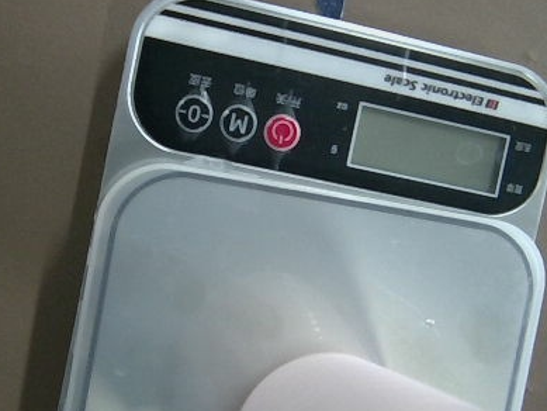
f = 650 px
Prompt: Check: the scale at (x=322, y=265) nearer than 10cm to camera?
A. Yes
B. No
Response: B

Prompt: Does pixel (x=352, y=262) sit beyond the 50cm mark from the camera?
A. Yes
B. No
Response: B

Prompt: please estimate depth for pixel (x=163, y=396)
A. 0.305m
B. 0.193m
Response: B

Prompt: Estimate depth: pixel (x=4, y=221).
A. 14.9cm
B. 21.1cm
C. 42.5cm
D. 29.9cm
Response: B

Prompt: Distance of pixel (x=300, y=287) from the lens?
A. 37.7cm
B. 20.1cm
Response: B

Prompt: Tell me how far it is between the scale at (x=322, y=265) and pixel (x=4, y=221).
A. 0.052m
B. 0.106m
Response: B

